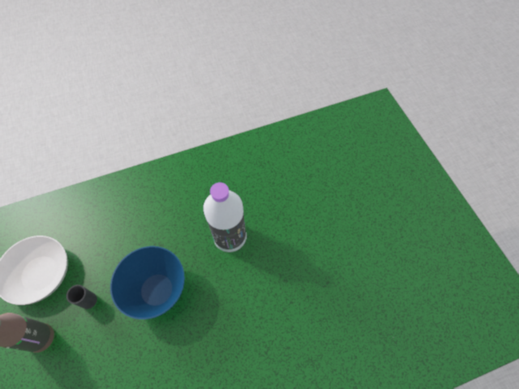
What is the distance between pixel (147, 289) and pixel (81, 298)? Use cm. ~12.9 cm
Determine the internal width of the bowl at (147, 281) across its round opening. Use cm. ~13.0 cm
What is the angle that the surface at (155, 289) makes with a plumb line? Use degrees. ~90 deg
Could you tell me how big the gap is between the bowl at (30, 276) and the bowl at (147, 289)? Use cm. ~11.4 cm
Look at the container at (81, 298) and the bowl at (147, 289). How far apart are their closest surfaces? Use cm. ~5.2 cm
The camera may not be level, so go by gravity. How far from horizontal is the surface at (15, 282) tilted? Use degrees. ~28 deg
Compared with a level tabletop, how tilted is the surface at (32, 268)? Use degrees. ~0 deg
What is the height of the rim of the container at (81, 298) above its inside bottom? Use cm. ~5.4 cm
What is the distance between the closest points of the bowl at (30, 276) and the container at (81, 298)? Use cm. ~3.7 cm
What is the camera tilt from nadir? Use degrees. ~28 deg
